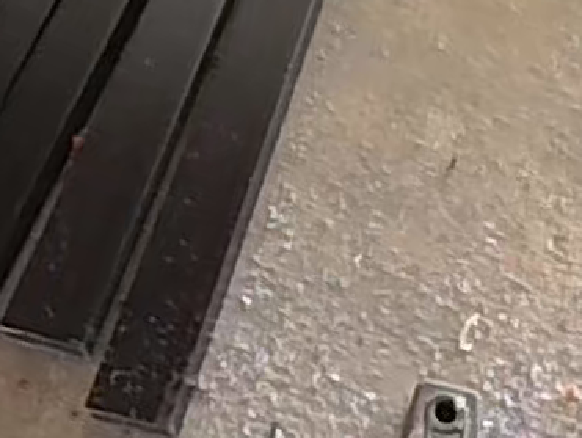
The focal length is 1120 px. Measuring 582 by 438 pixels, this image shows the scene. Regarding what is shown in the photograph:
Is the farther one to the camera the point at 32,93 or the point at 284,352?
the point at 32,93

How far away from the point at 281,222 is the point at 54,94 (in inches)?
5.83

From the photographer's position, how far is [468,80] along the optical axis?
2.087ft

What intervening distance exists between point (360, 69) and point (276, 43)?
5.1 centimetres

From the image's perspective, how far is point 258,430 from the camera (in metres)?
0.54

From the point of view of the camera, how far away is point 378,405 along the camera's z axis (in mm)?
539

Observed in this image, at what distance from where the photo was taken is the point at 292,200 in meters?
0.60

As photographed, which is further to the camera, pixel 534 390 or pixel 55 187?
pixel 55 187

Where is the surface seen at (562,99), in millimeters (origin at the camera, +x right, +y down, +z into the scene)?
(153, -67, 624)

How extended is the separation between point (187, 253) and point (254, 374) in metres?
0.07

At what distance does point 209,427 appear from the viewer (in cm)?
53.9

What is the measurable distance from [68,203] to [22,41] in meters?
0.12

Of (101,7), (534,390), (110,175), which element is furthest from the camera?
(101,7)

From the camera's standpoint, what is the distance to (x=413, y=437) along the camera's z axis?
0.51 m

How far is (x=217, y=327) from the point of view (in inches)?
22.19

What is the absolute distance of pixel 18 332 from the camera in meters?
0.56

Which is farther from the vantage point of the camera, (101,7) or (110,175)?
(101,7)

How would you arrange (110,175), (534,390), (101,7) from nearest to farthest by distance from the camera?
(534,390), (110,175), (101,7)

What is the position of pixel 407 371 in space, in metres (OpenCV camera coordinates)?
(0.057, 0.074, 0.547)

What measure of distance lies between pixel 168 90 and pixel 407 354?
0.20 meters

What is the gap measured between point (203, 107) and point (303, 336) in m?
0.14

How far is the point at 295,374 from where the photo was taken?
0.55 meters

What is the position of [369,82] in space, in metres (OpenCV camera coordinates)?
(0.045, -0.078, 0.638)
